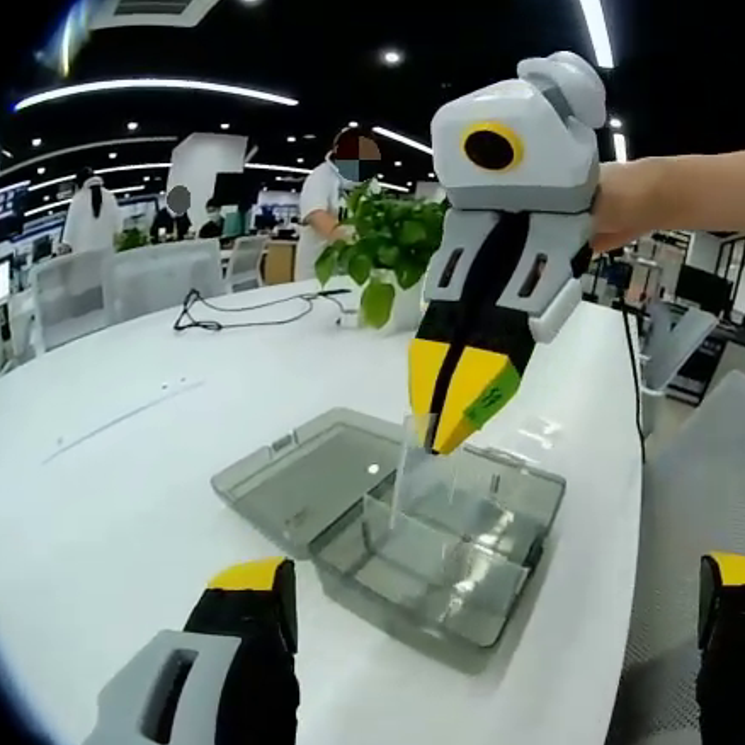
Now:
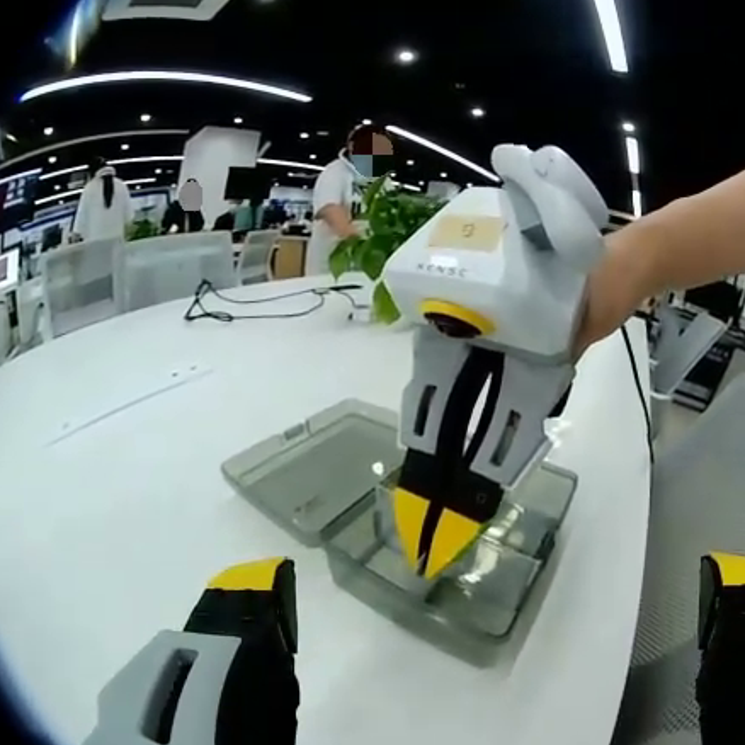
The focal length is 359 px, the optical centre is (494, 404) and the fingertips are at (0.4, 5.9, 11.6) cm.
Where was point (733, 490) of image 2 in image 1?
[726, 490]
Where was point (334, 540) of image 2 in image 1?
[322, 552]
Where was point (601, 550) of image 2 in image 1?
[591, 554]
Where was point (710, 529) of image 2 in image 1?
[702, 531]
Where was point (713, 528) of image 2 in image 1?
[706, 529]
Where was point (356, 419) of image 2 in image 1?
[344, 428]
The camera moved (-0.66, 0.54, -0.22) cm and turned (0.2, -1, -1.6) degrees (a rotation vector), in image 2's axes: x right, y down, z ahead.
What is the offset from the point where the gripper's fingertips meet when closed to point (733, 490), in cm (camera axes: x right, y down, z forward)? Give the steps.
Match in image 1: (726, 490)
Lens distortion: too large to triangulate
Estimated depth ~ 25.1 cm
Right of the camera ~ 20.5 cm
Down from the camera ~ 7.4 cm
From the fingertips = (right, down, depth) - fingertips = (20.5, 7.4, 25.1) - (0.4, 5.9, 11.6) = (20.1, 1.5, 13.5) cm
Between the fingers? no
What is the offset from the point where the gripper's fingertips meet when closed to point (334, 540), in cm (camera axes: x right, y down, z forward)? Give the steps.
Match in image 1: (322, 552)
Lens distortion: too large to triangulate
Estimated depth ~ 18.5 cm
Right of the camera ~ -9.4 cm
Down from the camera ~ 8.0 cm
From the fingertips = (right, down, depth) - fingertips = (-9.4, 8.0, 18.5) - (0.4, 5.9, 11.6) = (-9.8, 2.1, 6.9) cm
Between the fingers? no
